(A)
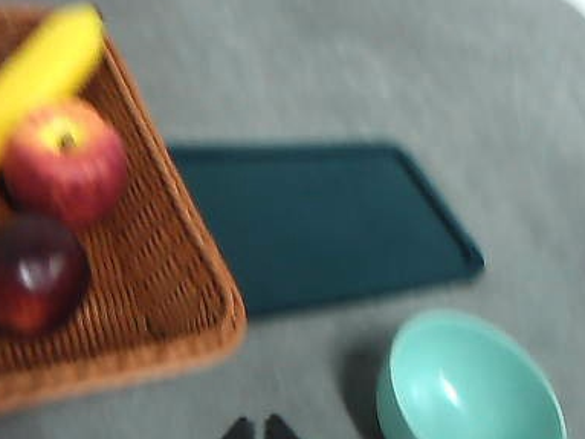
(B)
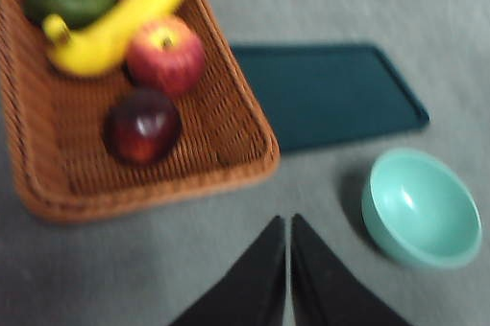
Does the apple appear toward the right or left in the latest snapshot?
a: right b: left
b
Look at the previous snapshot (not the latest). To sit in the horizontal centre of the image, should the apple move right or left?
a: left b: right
b
